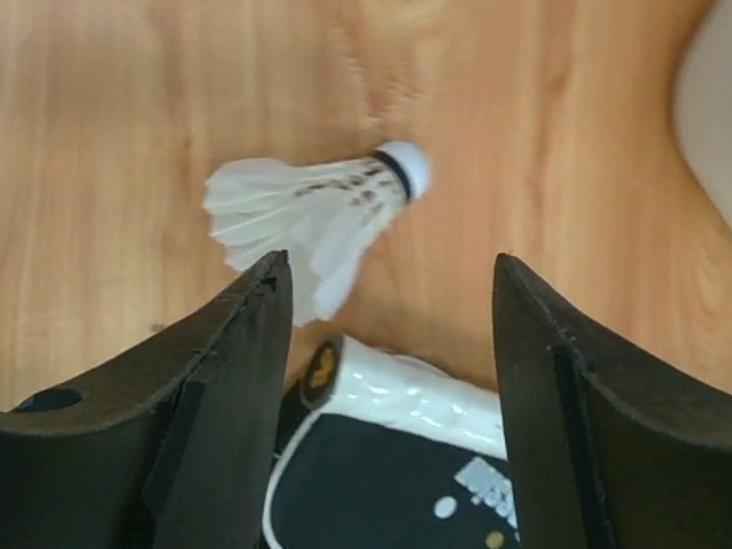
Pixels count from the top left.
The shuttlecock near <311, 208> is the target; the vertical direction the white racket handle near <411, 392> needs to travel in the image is up.
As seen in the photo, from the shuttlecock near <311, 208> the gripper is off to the right.
